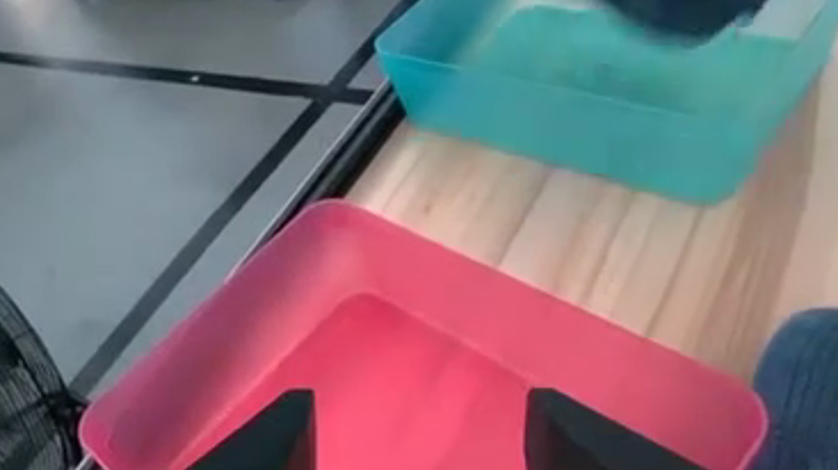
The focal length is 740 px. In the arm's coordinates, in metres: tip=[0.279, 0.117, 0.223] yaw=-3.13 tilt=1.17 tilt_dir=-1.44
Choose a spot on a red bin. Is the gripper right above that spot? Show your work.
Red bin: pixel (398, 430)
Going straight down, the gripper lands: below the picture
Offset right in the picture ≈ -0.051 m
Offset up in the picture ≈ 0.165 m
Picture right, in the arm's axes = (cos(yaw), sin(yaw)) = (cos(-3.13), sin(-3.13)) = (-1.000, -0.012)
Picture up, in the arm's axes = (-sin(yaw), cos(yaw)) = (0.012, -1.000)
Move = offset right × picture right + offset up × picture up = -0.051 × (-1.000, -0.012) + 0.165 × (0.012, -1.000) = (0.053, -0.164) m
New position = tip + move = (0.279, 0.117) + (0.053, -0.164) = (0.332, -0.047) m
Distance to move = √(0.053² + (-0.164)²) = 0.172 m
Lined up (within 0.02 m)? 0.172 ≥ 0.02, so no
